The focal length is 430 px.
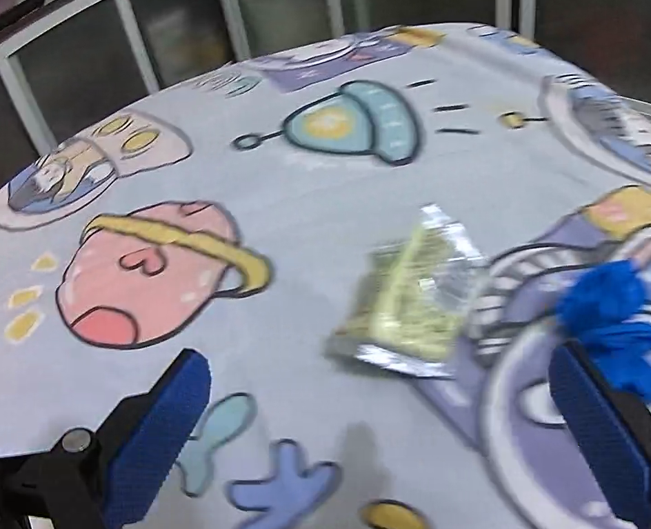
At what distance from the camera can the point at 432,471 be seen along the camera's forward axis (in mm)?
171

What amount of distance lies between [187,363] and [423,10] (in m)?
1.345

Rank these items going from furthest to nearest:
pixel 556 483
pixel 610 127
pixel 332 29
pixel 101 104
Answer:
1. pixel 332 29
2. pixel 101 104
3. pixel 610 127
4. pixel 556 483

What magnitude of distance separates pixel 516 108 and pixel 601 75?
3.268 feet

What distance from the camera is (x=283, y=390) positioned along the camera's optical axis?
214mm

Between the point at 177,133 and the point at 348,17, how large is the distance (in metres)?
1.110

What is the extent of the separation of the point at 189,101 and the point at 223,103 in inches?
2.31

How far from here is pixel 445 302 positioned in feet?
0.716

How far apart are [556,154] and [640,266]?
4.98 inches

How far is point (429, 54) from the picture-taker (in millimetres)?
460

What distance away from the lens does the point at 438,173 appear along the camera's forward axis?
0.311 meters

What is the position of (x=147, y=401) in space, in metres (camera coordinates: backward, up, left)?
(-0.090, -0.032, 0.042)

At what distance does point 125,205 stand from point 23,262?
121 millimetres

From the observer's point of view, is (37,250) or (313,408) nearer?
(313,408)

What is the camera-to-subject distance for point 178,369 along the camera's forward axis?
0.343ft

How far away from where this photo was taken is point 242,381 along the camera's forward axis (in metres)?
0.221

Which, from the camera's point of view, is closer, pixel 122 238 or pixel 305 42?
pixel 122 238

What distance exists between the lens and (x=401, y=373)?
0.682ft

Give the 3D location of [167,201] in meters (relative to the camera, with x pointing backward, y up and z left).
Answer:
(-0.345, 0.051, 0.136)

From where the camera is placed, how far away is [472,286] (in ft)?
0.743

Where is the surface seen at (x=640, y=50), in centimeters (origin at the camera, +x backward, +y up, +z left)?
(-85.1, 61.1, -89.1)

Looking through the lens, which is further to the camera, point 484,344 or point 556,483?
point 484,344

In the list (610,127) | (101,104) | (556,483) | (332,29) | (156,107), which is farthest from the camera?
(332,29)
